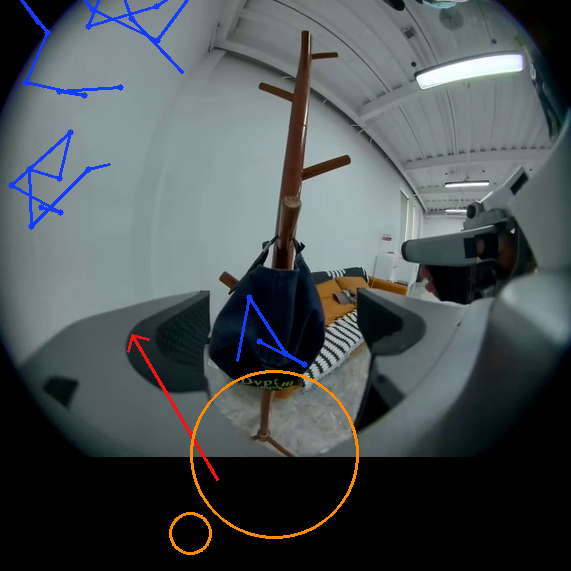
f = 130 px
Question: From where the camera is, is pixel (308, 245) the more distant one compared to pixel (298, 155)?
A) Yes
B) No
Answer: A

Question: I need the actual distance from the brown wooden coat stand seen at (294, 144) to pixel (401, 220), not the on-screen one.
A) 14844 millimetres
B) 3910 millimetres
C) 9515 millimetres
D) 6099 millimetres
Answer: B

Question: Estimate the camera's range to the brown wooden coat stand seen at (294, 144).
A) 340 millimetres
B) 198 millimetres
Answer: B

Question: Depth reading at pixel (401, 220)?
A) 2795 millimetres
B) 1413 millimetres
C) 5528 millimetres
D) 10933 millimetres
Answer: A

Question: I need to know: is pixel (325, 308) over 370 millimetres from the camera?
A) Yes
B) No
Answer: A

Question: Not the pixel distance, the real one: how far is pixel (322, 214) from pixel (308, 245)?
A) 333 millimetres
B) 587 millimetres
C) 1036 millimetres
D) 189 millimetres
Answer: A

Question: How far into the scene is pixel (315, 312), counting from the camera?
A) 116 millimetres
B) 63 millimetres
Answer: A

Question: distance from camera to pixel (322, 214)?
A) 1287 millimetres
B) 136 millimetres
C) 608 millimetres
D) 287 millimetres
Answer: A

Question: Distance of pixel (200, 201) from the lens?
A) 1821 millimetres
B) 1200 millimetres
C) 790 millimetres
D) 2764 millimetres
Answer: C

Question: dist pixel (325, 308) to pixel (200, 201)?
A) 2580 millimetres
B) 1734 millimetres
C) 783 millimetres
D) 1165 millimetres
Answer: D

